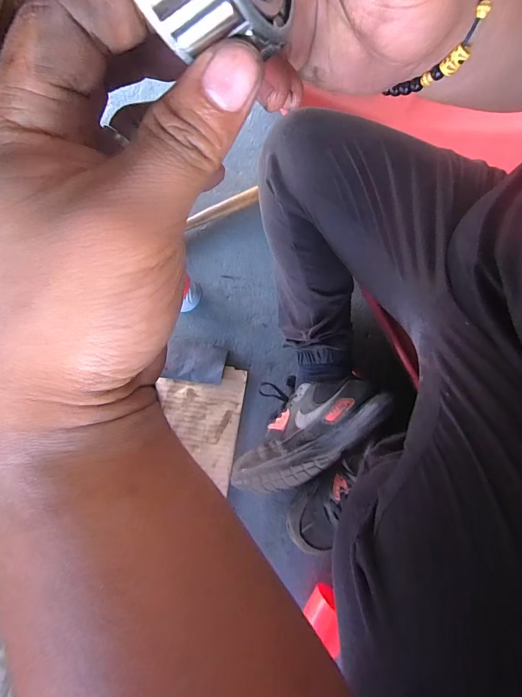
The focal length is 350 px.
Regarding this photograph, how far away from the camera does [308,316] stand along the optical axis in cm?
55.0

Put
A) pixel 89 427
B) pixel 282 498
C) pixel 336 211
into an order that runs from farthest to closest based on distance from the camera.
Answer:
pixel 282 498 > pixel 336 211 > pixel 89 427

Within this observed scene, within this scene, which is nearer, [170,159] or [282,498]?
[170,159]

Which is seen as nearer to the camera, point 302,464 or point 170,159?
point 170,159

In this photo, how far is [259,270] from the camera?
2.200 ft

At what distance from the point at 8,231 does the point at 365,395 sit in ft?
1.721

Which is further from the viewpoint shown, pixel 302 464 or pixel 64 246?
pixel 302 464

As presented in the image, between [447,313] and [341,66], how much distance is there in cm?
28.4

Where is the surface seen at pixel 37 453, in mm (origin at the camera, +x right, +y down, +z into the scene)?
(-58, 25, 101)

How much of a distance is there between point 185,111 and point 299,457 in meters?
0.525

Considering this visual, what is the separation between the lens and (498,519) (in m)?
0.226

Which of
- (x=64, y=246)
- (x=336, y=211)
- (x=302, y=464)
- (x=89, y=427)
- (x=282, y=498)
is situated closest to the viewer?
(x=64, y=246)

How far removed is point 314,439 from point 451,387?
0.884 ft

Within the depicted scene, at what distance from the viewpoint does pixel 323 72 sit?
0.512 ft

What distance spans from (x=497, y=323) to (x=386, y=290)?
197 mm

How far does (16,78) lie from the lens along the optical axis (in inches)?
3.25

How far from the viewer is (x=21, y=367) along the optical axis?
9.3 centimetres

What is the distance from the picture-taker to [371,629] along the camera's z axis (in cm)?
21.7

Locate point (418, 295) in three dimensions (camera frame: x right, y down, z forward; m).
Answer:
(0.190, -0.070, 0.410)

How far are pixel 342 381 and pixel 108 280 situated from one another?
0.507 metres

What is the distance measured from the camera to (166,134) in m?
0.084

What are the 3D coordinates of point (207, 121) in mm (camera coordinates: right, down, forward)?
(-14, -63, 86)

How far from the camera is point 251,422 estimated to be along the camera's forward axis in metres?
0.658
